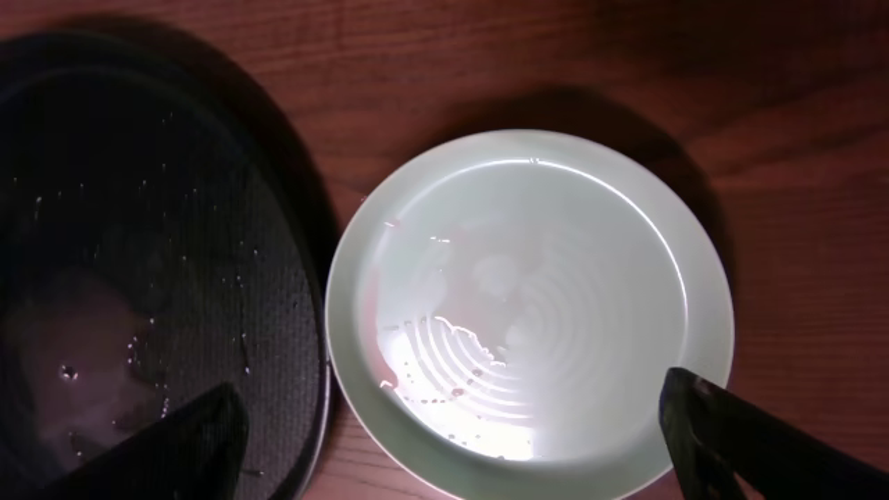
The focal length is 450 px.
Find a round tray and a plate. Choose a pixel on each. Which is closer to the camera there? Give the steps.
Round tray: at (139, 278), depth ≈ 29.3 cm
Plate: at (528, 306), depth ≈ 22.7 cm
Comparison: 22.7 < 29.3
Closer: plate
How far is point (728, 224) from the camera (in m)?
0.21
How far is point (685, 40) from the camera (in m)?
0.20
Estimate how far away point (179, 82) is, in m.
0.26
